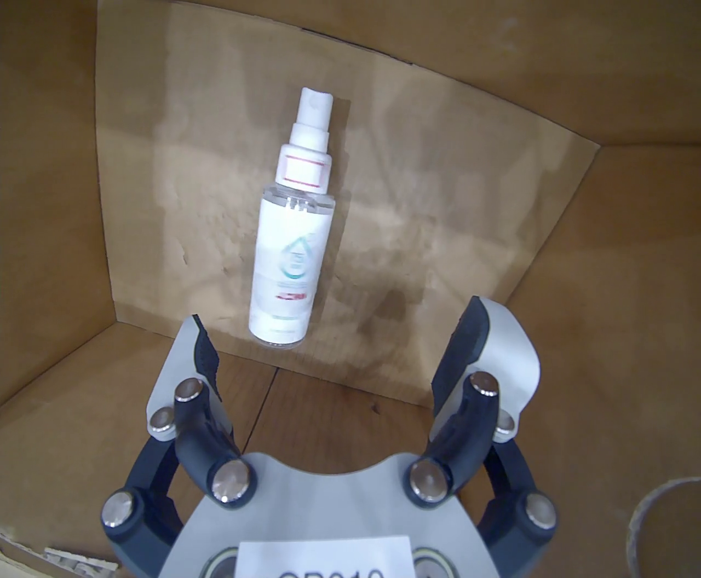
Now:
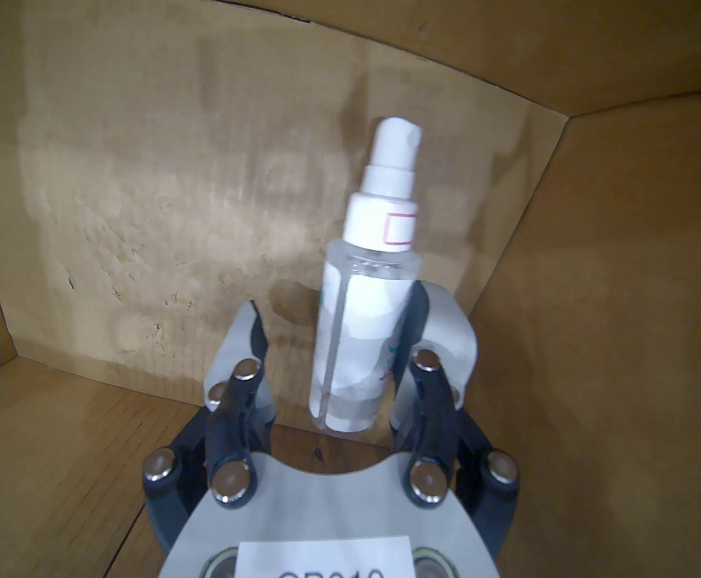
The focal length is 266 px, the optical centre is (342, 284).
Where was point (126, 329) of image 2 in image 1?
[227, 299]
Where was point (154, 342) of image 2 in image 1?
[248, 311]
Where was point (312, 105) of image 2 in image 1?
[407, 128]
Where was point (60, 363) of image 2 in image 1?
[159, 328]
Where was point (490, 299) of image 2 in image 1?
[529, 284]
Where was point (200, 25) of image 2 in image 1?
[326, 61]
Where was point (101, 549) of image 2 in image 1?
hidden
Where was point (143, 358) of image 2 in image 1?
[236, 324]
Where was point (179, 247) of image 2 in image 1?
hidden
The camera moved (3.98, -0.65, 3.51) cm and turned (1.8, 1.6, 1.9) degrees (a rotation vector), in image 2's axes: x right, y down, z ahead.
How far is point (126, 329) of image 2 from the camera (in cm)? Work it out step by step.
Match in image 1: (227, 299)
Lens distortion: small
With the camera's turn undone = (227, 299) rotated by (-1.8, -1.6, -1.9) degrees = (218, 312)
Shift in x = 218 - 126 = 92 px
Pixels from centre = 218 - 342 = -124 px
Depth = (focal length · move right - pixels from centre · move ahead) / shift = (266 · 3.98 - (-124) · 3.51) / 92 = (1058.68 - (-435.24)) / 92 = 1493.92 / 92 = 16.2 cm
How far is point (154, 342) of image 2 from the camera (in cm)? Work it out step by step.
Match in image 1: (248, 311)
Lens distortion: small
With the camera's turn undone = (248, 311) rotated by (-1.8, -1.6, -1.9) degrees = (240, 323)
Shift in x = 240 - 154 = 86 px
Pixels from centre = 240 - 342 = -102 px
Depth = (focal length · move right - pixels from centre · move ahead) / shift = (266 · 3.98 - (-102) · 3.51) / 86 = (1058.68 - (-358.02)) / 86 = 1416.7 / 86 = 16.5 cm
